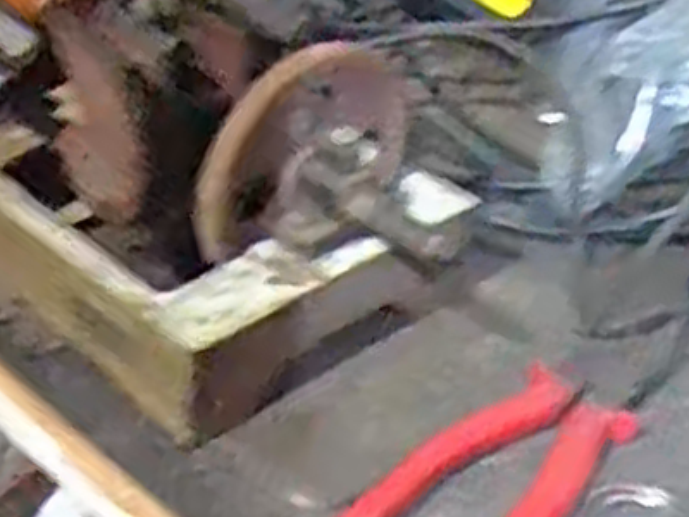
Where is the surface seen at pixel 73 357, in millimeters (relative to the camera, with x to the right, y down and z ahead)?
(-101, 37, 443)

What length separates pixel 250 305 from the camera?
0.407m

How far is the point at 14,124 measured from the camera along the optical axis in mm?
477

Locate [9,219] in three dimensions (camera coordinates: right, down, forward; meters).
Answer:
(-0.126, -0.015, 0.448)

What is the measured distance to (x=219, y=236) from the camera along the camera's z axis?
1.384 ft

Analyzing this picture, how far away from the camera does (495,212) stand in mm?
530

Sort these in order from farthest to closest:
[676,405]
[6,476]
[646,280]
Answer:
[6,476] → [646,280] → [676,405]

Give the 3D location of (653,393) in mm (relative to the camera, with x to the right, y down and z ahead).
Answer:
(112, 50, 452)

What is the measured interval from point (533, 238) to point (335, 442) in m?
0.150

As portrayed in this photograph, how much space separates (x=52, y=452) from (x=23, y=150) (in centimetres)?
12.1

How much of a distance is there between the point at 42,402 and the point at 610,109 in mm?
263

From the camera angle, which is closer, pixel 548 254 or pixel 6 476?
pixel 548 254

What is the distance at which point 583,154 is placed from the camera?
0.528 meters

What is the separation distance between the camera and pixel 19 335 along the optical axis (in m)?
0.461

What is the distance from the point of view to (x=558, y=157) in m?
0.536

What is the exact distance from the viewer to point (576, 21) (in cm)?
57.9

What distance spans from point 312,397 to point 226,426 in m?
0.036

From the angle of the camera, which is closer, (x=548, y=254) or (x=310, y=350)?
(x=310, y=350)

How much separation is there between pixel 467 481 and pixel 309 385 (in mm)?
70

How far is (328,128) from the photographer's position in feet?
1.402

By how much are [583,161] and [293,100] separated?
0.524ft

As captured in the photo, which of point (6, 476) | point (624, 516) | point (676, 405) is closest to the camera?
point (624, 516)

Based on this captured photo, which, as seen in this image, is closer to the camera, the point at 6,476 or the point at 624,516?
the point at 624,516
